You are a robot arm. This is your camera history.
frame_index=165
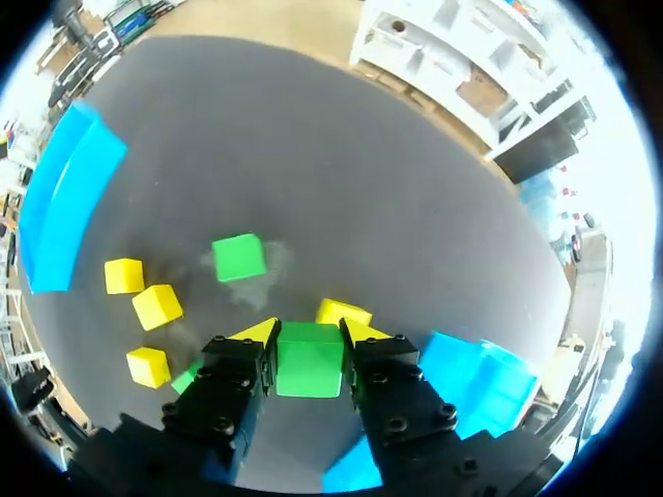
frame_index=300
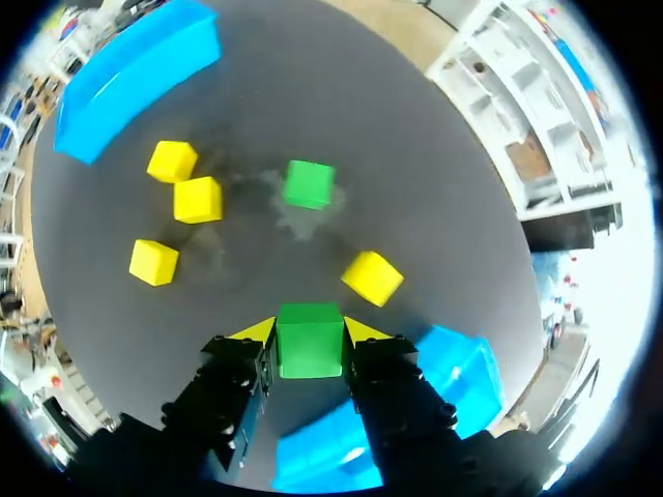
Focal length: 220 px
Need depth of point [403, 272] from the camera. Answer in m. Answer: 0.183 m, roughly.
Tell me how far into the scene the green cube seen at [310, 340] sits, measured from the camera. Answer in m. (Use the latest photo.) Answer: Depth: 0.088 m.
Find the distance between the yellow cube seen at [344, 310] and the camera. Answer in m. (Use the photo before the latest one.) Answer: Around 0.143 m.
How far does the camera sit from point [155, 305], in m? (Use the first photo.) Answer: Approximately 0.133 m.
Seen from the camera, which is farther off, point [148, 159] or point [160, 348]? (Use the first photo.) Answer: The farther one is point [148, 159].
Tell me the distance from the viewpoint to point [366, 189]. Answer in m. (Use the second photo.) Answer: It's roughly 0.183 m from the lens.
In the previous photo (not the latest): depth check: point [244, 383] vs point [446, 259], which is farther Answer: Point [446, 259] is the farther one.
